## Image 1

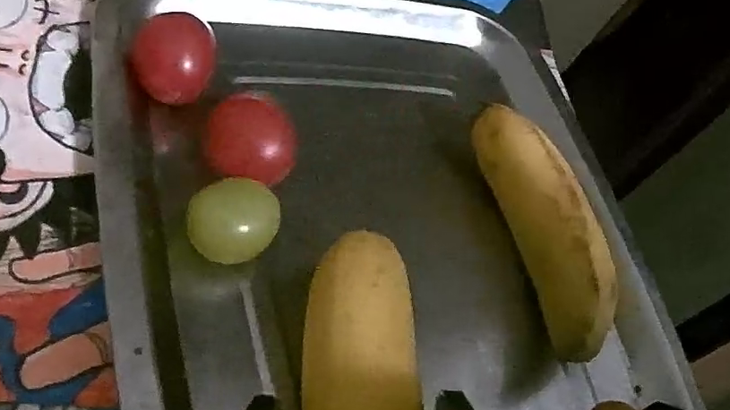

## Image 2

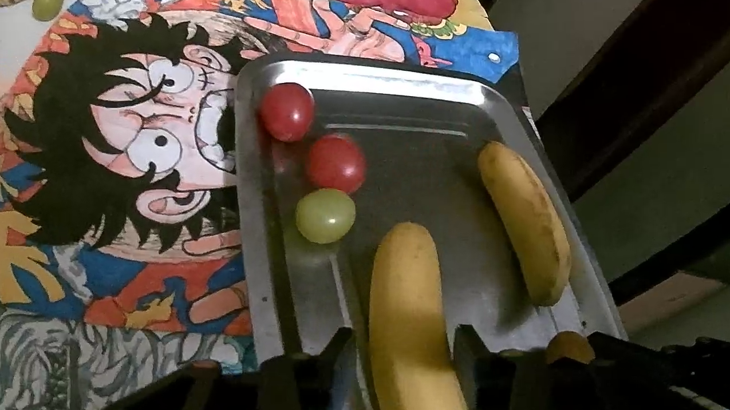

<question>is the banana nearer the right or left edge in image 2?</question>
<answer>right</answer>
